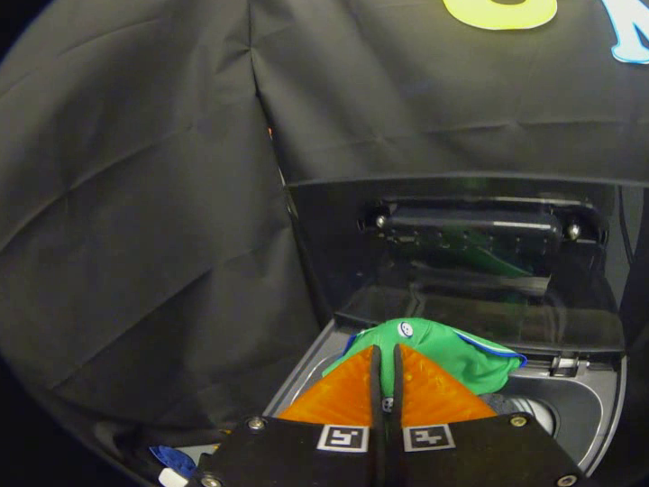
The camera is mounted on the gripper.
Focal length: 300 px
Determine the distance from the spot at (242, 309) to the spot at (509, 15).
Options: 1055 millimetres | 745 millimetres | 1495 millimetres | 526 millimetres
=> 1055 millimetres
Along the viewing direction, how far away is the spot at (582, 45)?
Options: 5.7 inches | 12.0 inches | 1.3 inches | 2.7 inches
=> 12.0 inches
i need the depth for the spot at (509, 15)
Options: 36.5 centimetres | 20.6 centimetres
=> 36.5 centimetres
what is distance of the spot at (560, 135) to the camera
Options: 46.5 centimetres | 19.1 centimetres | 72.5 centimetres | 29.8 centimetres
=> 46.5 centimetres
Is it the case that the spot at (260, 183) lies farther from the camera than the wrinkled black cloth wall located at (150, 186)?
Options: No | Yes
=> Yes
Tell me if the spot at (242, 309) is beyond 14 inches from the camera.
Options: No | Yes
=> Yes
